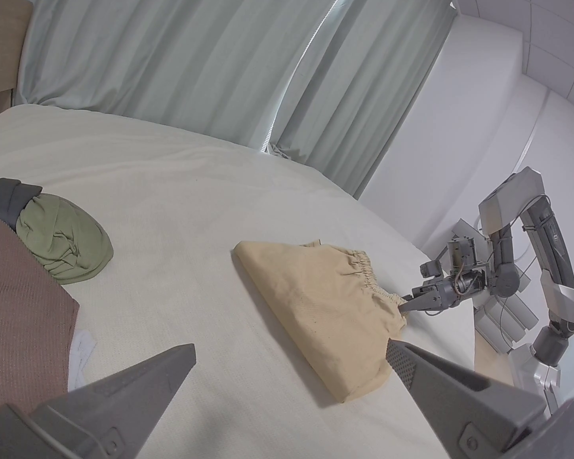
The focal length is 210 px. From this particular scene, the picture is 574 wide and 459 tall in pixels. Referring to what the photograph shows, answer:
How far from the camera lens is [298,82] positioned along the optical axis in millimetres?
1137

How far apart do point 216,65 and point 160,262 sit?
110.0cm

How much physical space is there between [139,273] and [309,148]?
1557 mm

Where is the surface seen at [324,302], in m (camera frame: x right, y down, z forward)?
(0.045, 0.087, 0.235)

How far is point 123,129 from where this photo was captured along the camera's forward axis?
0.585 metres

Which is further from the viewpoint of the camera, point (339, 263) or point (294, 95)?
point (294, 95)

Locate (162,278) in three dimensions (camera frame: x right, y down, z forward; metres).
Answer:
(-0.149, 0.056, 0.218)

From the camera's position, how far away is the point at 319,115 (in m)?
1.370

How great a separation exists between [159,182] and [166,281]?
268mm

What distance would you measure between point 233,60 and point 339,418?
1.346 m

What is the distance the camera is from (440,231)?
1.901 m

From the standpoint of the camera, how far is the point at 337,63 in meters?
1.135

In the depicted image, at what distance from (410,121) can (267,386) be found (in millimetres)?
2432

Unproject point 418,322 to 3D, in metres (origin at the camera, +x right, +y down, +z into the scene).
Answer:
(0.297, 0.205, 0.385)

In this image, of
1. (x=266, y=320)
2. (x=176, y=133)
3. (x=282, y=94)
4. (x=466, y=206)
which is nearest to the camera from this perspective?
(x=266, y=320)

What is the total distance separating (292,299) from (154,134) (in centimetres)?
80.9

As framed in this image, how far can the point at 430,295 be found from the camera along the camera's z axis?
299 millimetres

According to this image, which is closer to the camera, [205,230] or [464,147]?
[205,230]

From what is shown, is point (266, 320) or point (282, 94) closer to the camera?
point (266, 320)

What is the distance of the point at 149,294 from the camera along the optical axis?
0.192 metres

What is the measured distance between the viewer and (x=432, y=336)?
0.364 metres

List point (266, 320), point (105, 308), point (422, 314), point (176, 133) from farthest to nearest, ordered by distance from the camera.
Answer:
point (176, 133) → point (422, 314) → point (266, 320) → point (105, 308)

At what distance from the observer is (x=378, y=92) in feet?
4.891
